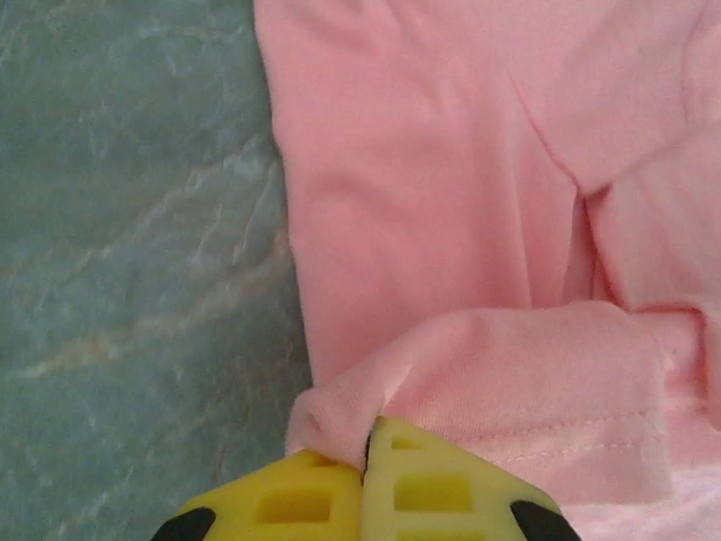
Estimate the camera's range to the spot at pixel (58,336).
Approximately 159 millimetres.
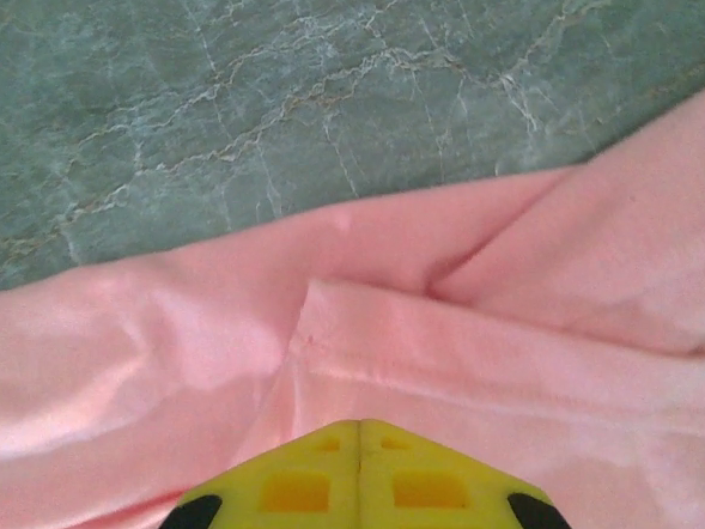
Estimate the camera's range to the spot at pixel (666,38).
Approximately 126 millimetres.
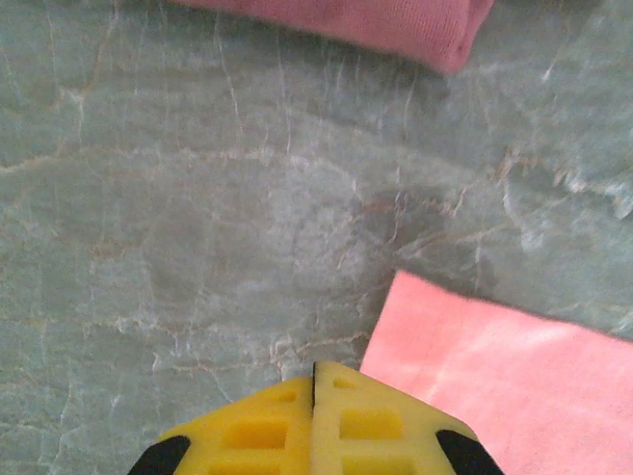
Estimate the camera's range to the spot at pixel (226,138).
Approximately 131 millimetres.
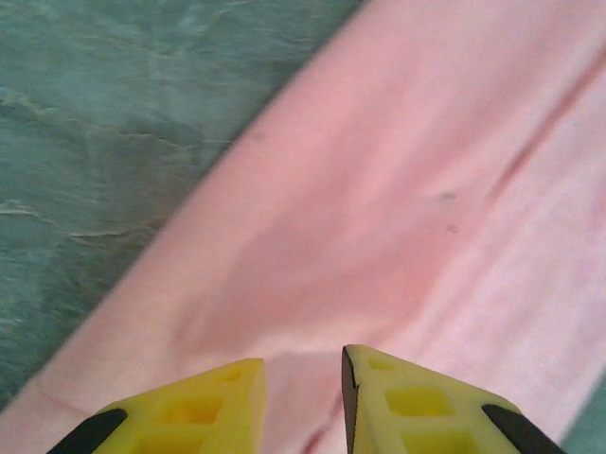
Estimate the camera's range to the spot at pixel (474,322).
Approximately 159 millimetres.
